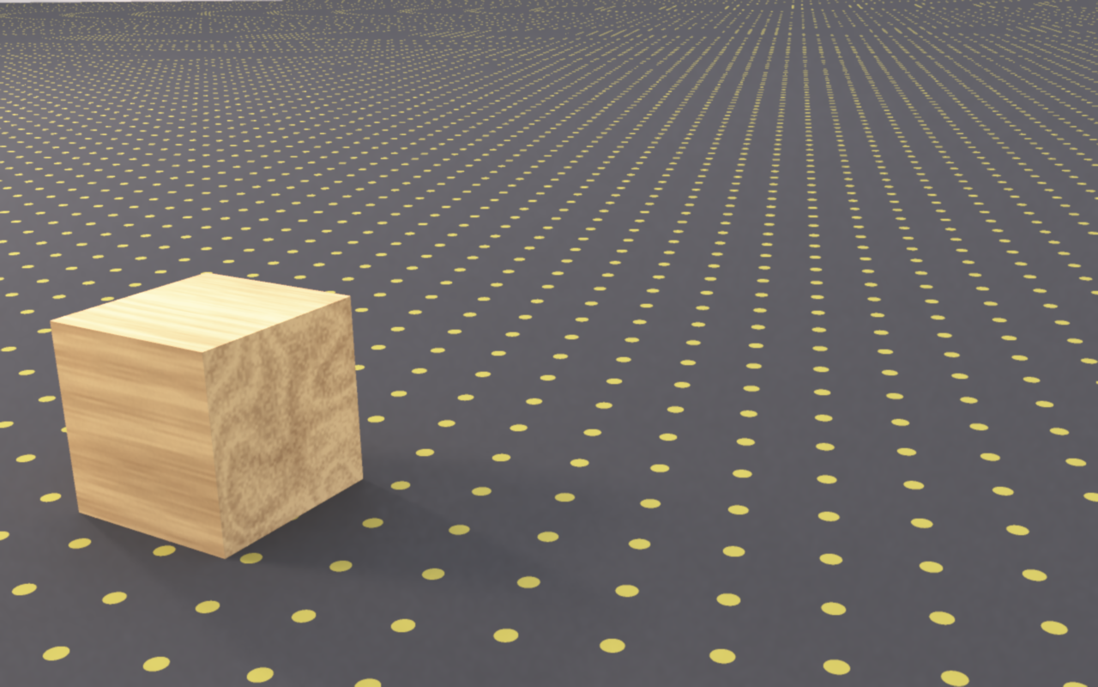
**how far away is the cube near (210, 408) from the camera in this shot
Report lengths in cm. Digits only.**
21.5

**What's the range from the camera to the spot at pixel (268, 475) in cm? Digits only.**
23.1

**Distance, the cube near (210, 408) to the spot at pixel (286, 512) in cm? Digits only.**
3.2

**Under 220 centimeters from the camera, the spot at pixel (911, 93)?**
yes

